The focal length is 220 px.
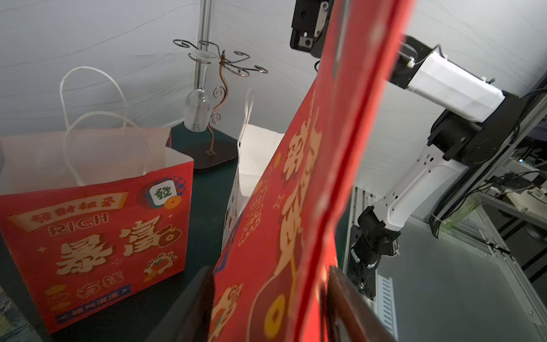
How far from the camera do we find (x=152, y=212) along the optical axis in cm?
34.7

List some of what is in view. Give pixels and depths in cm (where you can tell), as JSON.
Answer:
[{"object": "curled wire glass stand", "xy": [212, 154]}, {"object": "red paper bag printed RICH", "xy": [92, 238], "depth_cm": 30.9}]

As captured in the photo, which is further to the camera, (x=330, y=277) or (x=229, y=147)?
(x=229, y=147)

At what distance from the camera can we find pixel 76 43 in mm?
475

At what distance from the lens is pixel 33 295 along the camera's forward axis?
0.304 m

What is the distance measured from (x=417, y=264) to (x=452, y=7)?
0.658 metres

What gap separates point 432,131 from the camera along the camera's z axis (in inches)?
18.93

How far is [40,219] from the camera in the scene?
252mm

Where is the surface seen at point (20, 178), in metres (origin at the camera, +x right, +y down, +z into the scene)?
(-0.274, 0.007, 0.240)

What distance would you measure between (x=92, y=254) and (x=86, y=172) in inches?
4.99

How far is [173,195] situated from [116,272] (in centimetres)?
15.5

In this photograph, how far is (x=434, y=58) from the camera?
312 millimetres

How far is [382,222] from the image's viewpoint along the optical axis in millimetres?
547

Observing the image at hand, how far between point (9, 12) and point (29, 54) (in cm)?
6.8

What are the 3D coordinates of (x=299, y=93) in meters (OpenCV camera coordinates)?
(0.095, -0.266, 0.797)

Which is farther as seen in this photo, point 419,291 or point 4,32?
point 419,291

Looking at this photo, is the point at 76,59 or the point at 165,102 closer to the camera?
the point at 76,59

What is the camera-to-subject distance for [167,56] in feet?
2.376
